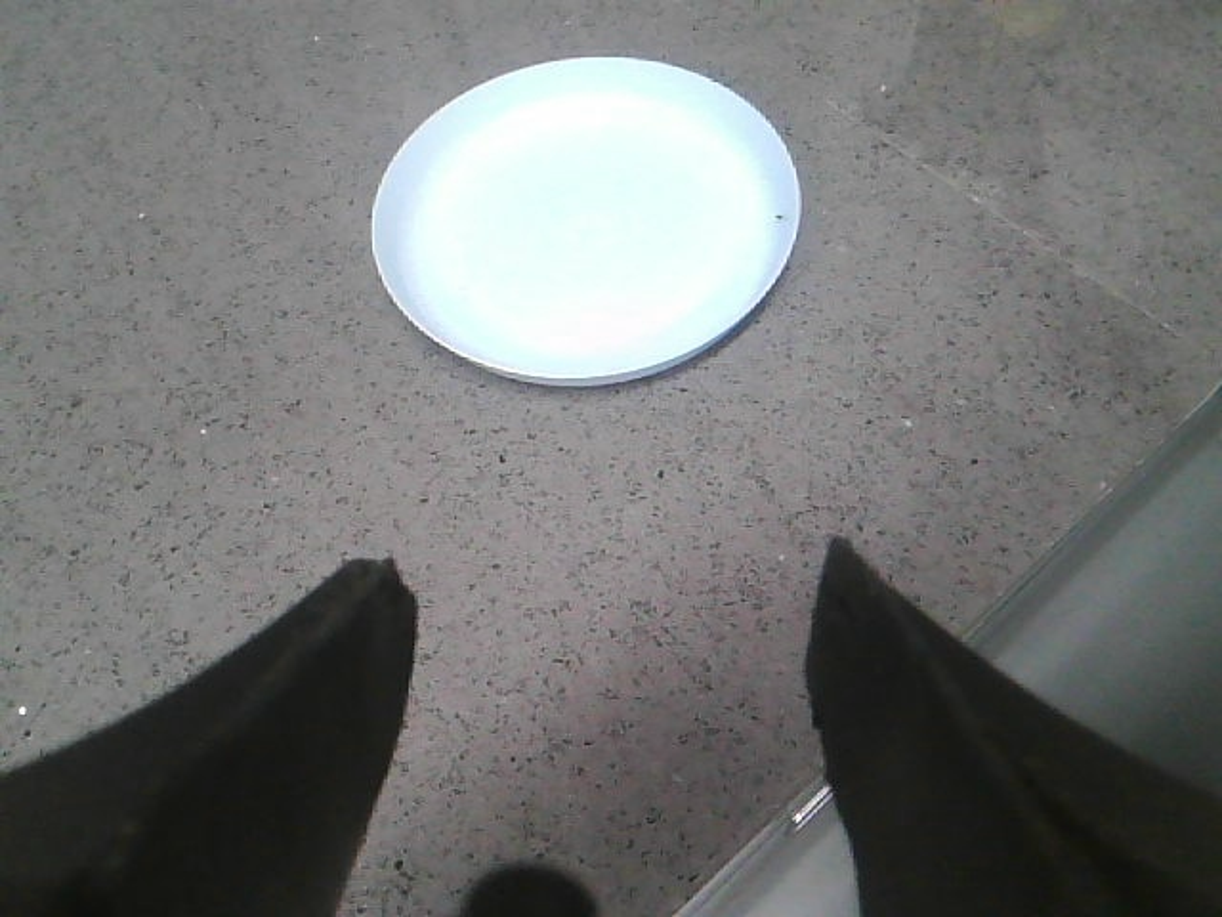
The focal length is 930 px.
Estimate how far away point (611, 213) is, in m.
0.417
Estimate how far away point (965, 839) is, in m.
0.080
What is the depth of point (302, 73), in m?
0.491
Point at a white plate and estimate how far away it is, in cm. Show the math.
Position in the image: (587, 362)
Edges: (371, 222), (799, 222)
Size in pixels = 799 − 371 = 428 px
True size ≈ 18.3 cm
Depth = focal length × true size / size in pixels = 930 × 18.3 / 428 = 39.8 cm
